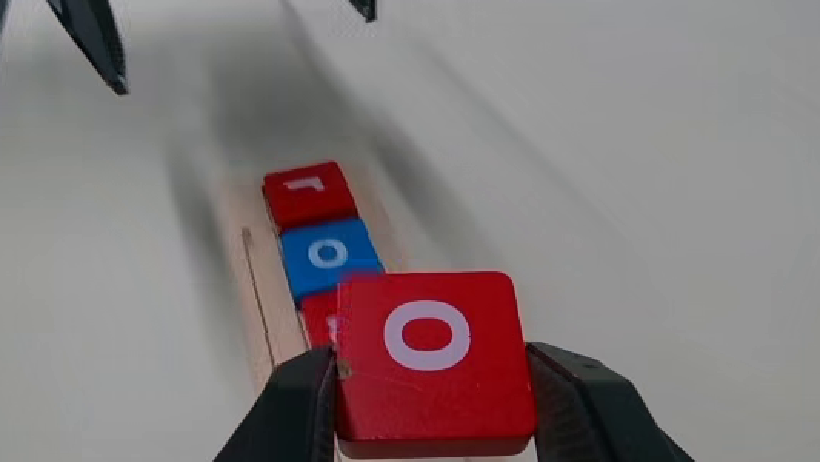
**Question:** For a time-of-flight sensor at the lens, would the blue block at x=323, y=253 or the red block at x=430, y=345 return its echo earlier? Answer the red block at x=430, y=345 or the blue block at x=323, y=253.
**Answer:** the red block

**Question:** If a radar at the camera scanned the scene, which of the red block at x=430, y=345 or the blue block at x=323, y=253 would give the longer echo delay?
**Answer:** the blue block

